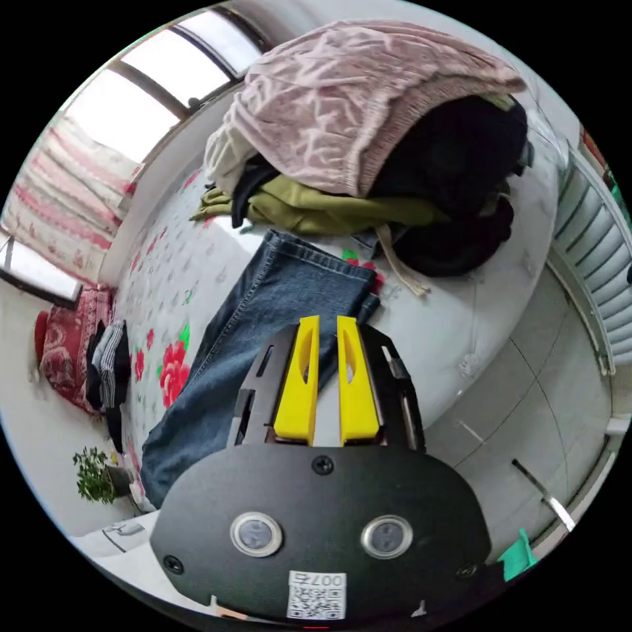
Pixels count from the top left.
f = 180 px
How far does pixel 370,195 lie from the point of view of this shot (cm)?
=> Somewhere near 17.9 centimeters.
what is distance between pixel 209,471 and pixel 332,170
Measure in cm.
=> Straight line: 26.6 centimeters.
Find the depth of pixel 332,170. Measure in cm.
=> It's roughly 17.4 centimeters from the lens.
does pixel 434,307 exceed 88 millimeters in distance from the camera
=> Yes
